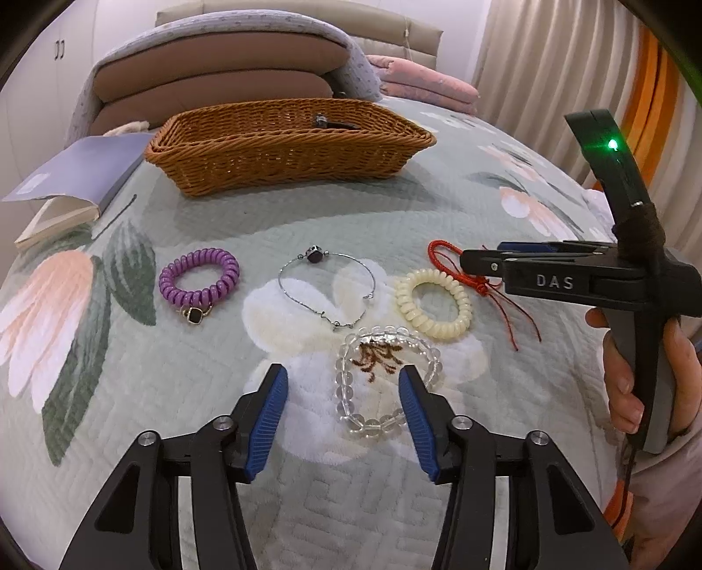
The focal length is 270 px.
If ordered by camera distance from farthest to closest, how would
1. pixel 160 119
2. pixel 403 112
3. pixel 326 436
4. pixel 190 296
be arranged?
pixel 403 112
pixel 160 119
pixel 190 296
pixel 326 436

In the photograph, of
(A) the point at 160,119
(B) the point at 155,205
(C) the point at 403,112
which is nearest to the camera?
(B) the point at 155,205

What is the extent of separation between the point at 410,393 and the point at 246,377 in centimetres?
7.9

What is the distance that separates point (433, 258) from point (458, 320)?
0.186 ft

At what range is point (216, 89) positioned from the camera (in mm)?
418

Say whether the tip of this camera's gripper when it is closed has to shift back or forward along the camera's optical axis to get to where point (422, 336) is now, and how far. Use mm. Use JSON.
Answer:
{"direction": "forward", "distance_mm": 27}

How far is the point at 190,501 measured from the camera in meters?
0.080

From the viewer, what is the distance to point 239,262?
0.570ft

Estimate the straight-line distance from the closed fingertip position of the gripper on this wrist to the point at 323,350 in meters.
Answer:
0.018

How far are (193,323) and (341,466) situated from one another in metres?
0.110

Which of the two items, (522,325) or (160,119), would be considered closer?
(522,325)

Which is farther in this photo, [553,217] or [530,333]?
[553,217]

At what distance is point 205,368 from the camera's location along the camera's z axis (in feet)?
0.406

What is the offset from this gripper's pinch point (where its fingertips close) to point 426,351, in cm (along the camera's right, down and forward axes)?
(4.7, -0.5, 2.0)

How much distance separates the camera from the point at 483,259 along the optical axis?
0.172m

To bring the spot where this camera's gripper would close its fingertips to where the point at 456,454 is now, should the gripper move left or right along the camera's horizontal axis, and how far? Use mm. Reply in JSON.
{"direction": "right", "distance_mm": 32}

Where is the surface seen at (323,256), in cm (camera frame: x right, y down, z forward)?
(-1.6, -3.1, 18.8)

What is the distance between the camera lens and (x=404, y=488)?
10.1cm

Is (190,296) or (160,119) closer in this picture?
(190,296)

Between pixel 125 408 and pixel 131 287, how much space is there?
0.087m

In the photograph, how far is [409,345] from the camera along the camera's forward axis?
0.499 feet

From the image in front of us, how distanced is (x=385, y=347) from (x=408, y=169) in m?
0.273

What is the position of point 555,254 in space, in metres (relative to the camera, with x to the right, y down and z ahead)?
(0.107, -0.023, 0.106)

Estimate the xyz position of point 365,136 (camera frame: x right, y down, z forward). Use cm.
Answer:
(1.7, -14.4, 20.7)

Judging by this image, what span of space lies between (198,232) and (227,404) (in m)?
0.142

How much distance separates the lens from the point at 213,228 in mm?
193

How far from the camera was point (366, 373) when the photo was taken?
5.39 inches
